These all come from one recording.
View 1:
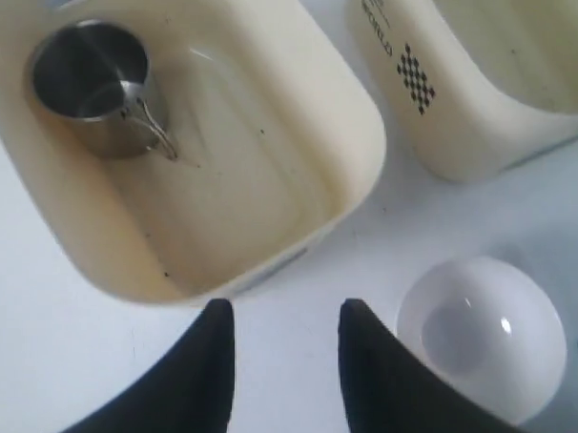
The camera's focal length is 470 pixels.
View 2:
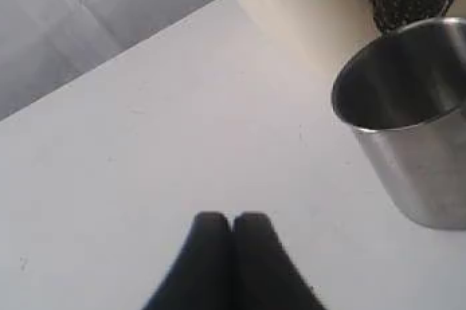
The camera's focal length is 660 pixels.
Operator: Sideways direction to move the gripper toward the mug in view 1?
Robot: left
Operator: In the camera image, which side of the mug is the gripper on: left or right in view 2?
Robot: left
